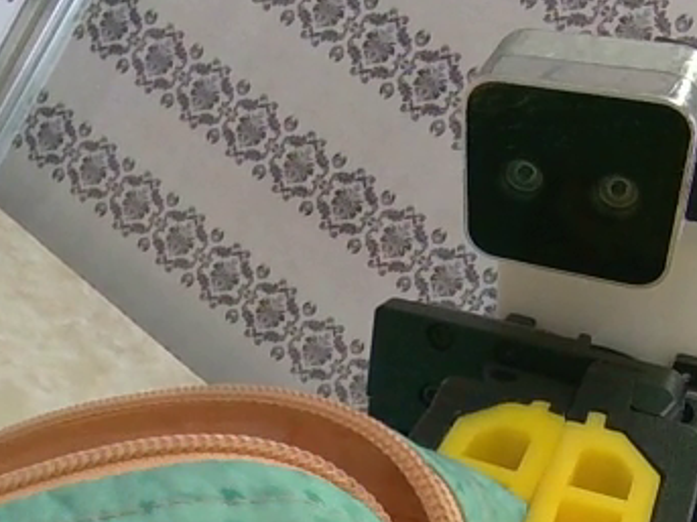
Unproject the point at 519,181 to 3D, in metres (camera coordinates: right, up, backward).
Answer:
(0.034, 0.015, -0.158)

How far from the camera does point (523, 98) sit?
0.482 feet

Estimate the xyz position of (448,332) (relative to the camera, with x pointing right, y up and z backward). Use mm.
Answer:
(22, -16, -178)

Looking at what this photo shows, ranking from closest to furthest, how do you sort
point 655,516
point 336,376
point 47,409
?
point 655,516
point 47,409
point 336,376

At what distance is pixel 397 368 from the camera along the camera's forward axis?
0.185 m

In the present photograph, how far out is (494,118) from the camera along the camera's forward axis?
152 mm

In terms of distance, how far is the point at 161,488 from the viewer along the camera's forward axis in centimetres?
8.7

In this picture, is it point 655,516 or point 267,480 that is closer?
point 267,480

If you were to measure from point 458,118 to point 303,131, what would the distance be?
14.7 cm

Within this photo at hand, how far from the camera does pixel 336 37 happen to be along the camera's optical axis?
755mm

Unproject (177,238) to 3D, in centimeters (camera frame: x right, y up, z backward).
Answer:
(-17.0, 2.1, -81.5)

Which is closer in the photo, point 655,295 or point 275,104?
point 655,295

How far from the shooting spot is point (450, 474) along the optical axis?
4.30 inches

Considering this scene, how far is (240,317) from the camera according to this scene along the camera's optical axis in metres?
0.798

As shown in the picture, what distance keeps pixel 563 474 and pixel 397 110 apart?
630 millimetres

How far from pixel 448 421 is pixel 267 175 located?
64.8 centimetres

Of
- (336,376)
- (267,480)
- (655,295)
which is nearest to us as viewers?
(267,480)

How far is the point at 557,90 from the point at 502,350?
5.8 centimetres

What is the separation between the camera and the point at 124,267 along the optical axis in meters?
0.832

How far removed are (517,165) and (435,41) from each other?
601 mm

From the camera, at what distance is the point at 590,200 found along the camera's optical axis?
153 millimetres

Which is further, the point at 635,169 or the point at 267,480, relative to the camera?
the point at 635,169

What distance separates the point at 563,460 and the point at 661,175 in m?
0.054
